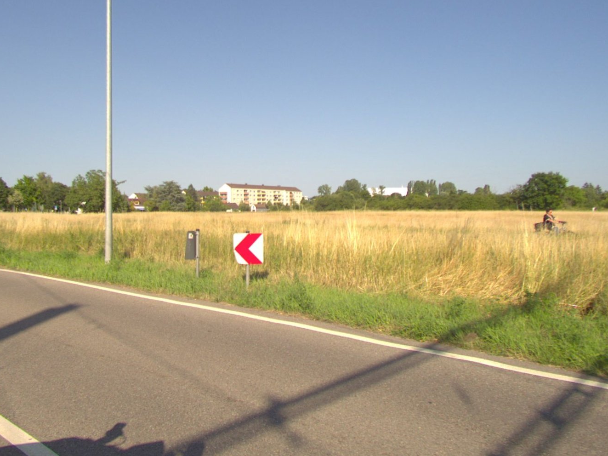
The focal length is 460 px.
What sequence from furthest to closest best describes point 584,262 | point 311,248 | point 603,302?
point 311,248
point 584,262
point 603,302

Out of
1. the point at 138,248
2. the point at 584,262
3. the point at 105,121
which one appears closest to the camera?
the point at 584,262

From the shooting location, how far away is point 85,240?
12.3m

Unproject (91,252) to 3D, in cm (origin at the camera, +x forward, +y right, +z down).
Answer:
(1156, -563, 65)

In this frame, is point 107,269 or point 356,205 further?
point 107,269

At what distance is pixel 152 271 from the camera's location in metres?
8.60

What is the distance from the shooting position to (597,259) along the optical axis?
7945 millimetres

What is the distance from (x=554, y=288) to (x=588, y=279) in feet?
1.36

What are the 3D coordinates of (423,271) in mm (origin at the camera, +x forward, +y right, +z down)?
(7438, 1812, 651)

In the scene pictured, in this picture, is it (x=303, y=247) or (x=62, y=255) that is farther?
(x=62, y=255)

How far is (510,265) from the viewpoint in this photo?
710 cm

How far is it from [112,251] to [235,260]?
2.75 metres

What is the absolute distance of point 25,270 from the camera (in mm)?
9796

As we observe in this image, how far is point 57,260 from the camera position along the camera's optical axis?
10667 millimetres

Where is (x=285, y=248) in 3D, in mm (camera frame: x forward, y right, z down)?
(9286, -385, 404)

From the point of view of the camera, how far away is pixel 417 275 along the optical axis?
7.45 m

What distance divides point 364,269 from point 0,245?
1352 cm

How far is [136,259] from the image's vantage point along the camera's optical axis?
10.0 meters

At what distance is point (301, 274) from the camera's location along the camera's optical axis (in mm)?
8093

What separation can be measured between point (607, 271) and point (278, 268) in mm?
4847

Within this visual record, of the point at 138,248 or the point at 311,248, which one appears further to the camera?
the point at 138,248

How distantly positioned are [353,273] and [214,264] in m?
2.99

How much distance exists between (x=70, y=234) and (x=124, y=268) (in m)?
5.10
